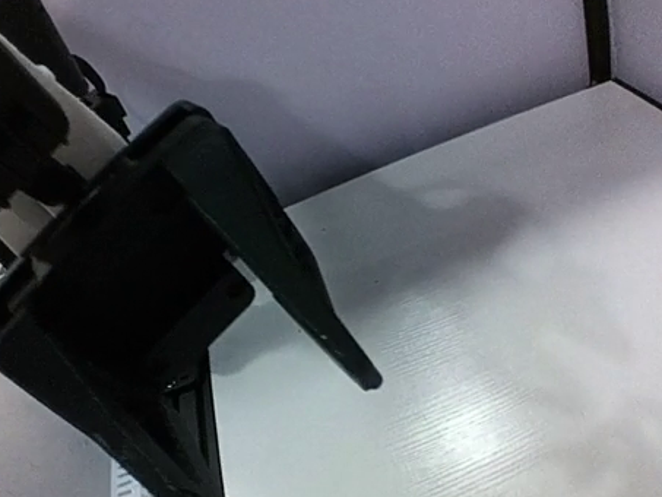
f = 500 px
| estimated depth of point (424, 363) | 17.8 in. |
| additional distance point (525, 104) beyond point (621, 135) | 7.0 in. |
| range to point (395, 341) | 18.9 in. |
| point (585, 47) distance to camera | 29.6 in. |
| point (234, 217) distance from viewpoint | 4.8 in. |
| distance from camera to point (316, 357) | 19.6 in. |
